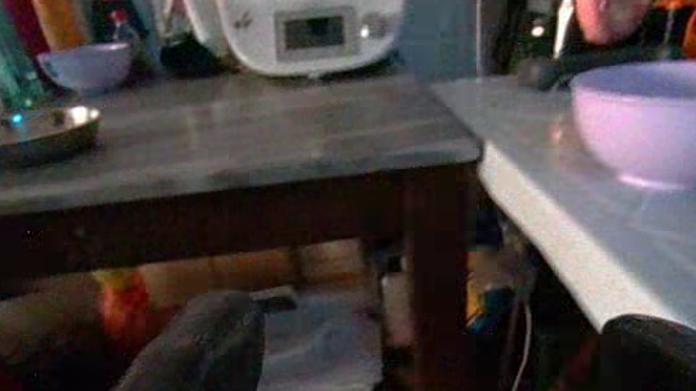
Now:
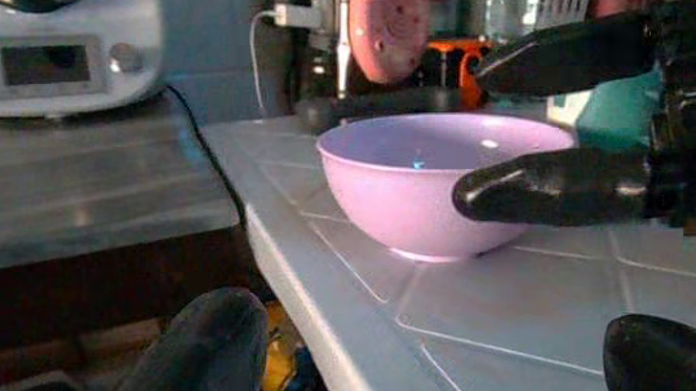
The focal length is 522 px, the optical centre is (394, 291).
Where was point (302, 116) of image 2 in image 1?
[523, 74]
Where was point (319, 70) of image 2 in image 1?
[538, 31]
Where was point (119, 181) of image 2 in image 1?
[379, 123]
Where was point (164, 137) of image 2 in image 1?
[404, 91]
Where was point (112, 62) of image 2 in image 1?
[363, 29]
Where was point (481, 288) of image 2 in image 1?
out of view
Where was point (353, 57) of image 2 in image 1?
[575, 17]
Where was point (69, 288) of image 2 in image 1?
[345, 201]
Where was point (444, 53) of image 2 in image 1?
[672, 11]
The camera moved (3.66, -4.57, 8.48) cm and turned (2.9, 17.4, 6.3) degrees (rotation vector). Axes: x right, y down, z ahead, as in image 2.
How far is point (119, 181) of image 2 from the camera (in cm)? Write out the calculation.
Same point in image 1: (379, 123)
Lens distortion: small
With the camera's turn undone = (379, 123) rotated by (-2.9, -17.4, -6.3) degrees = (197, 154)
Disparity in x = 197 - 119 = 78 px
Pixels from centre = 197 - 394 = -197 px
Depth = (focal length · move right - pixels from centre · move ahead) / disparity = (522 · 3.66 - (-197) · 8.48) / 78 = (1910.52 - (-1670.56)) / 78 = 3581.08 / 78 = 45.9 cm
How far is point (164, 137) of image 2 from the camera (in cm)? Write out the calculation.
Same point in image 1: (404, 91)
Lens distortion: small
With the camera's turn undone = (404, 91) rotated by (-2.9, -17.4, -6.3) degrees = (221, 121)
Disparity in x = 221 - 164 = 57 px
Pixels from centre = 221 - 394 = -173 px
Depth = (focal length · move right - pixels from centre · move ahead) / disparity = (522 · 3.66 - (-173) · 8.48) / 57 = (1910.52 - (-1467.04)) / 57 = 3377.56 / 57 = 59.3 cm
